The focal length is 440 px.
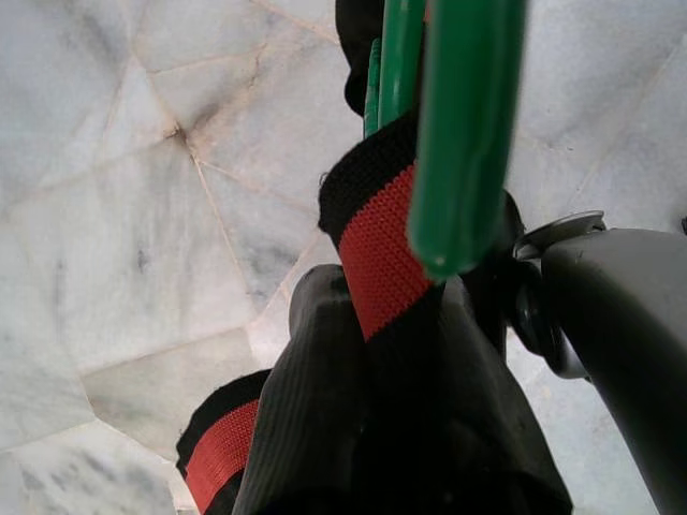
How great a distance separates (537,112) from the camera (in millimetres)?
581

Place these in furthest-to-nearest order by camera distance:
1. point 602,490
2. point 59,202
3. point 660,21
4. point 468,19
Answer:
point 59,202, point 602,490, point 660,21, point 468,19

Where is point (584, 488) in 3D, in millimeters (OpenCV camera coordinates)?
(352, 346, 636)

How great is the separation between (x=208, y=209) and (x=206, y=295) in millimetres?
137

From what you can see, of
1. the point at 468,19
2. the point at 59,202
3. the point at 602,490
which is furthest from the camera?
the point at 59,202

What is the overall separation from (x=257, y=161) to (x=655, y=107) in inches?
21.24

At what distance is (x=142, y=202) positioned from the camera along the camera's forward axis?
68.8cm

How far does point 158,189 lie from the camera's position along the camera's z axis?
26.75 inches

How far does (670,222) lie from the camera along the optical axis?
1.830ft

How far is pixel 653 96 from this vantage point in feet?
1.819

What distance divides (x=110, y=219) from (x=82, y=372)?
0.281m

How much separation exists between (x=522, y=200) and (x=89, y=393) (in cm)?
78.2

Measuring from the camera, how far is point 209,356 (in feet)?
2.320

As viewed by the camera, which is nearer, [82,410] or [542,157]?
[542,157]

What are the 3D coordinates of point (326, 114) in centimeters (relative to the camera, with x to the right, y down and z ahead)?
(-3.0, -20.6, 62.8)

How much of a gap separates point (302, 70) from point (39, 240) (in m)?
0.541

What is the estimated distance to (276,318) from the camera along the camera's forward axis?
0.677 metres

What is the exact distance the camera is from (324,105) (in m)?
0.626

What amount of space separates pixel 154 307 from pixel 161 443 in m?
0.246

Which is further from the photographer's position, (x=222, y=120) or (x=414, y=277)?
(x=222, y=120)

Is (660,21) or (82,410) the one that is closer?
(660,21)

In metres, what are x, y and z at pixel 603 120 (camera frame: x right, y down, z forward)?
(0.335, -0.177, 0.560)

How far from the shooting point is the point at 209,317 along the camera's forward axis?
2.273ft
